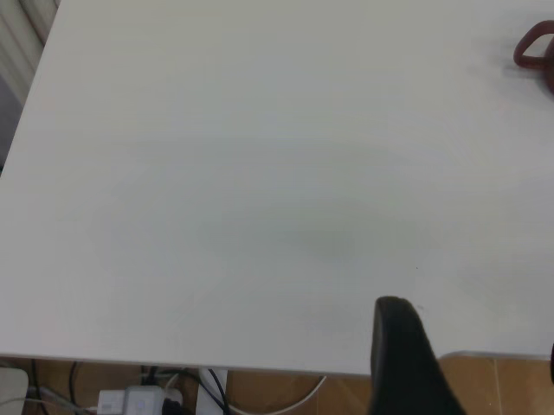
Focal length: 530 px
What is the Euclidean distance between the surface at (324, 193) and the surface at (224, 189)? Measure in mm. 98 mm
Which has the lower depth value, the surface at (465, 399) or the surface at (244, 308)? the surface at (244, 308)
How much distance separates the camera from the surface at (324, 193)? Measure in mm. 520 mm
